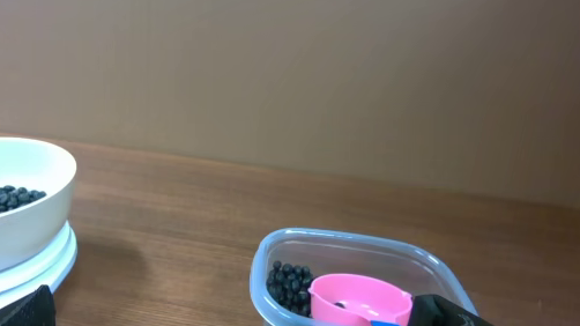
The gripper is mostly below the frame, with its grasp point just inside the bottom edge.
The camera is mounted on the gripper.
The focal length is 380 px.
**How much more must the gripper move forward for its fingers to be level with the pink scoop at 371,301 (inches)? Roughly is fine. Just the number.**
6

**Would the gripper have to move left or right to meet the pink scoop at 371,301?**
right

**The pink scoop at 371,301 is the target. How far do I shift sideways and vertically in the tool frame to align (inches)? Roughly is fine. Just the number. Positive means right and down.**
(4, 6)

